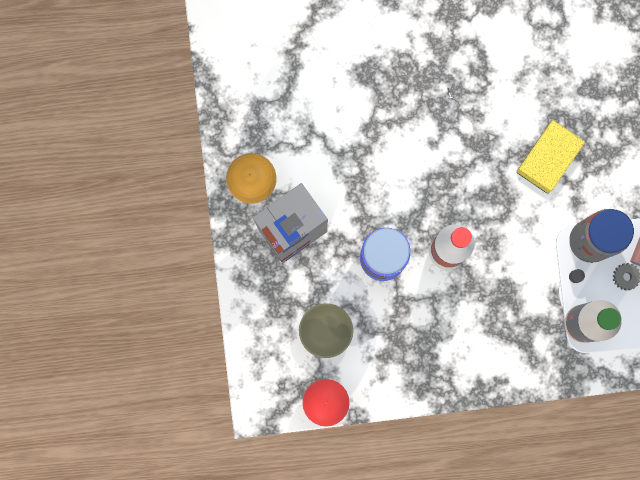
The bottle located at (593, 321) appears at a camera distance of 6 ft.
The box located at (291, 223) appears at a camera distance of 6 ft.
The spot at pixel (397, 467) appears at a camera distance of 9 ft.
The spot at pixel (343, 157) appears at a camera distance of 7 ft.
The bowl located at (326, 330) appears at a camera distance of 7 ft.
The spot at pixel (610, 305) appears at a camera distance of 6 ft.
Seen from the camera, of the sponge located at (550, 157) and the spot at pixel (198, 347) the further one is the spot at pixel (198, 347).
